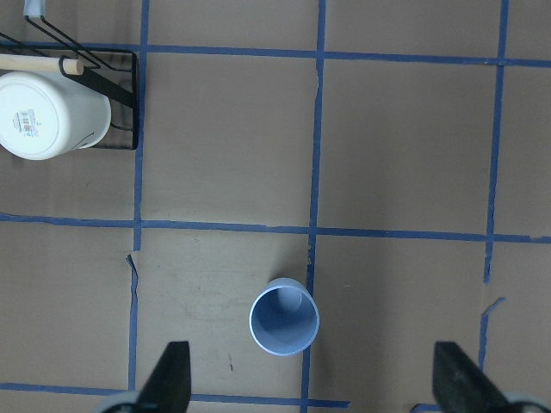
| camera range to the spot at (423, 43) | 53.7 cm |
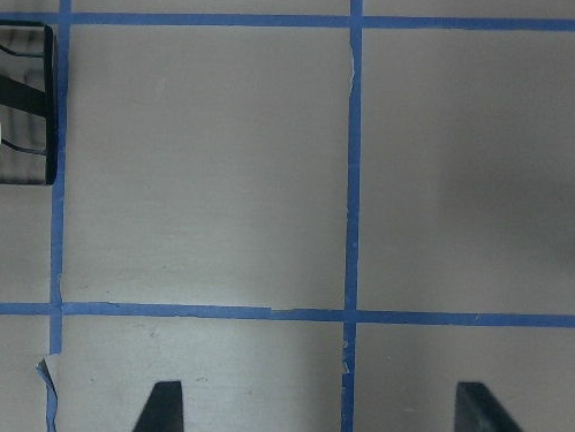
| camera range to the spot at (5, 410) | 43.9 cm |
